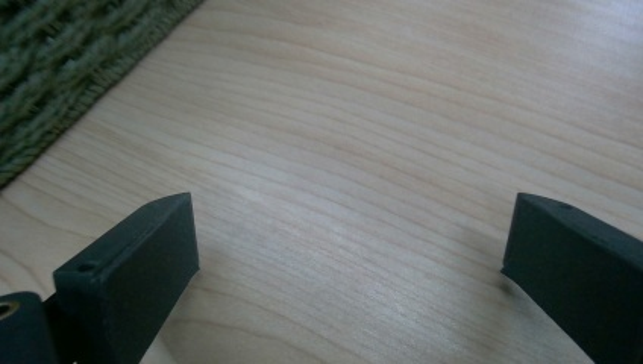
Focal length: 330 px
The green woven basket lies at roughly 108 mm from the camera.
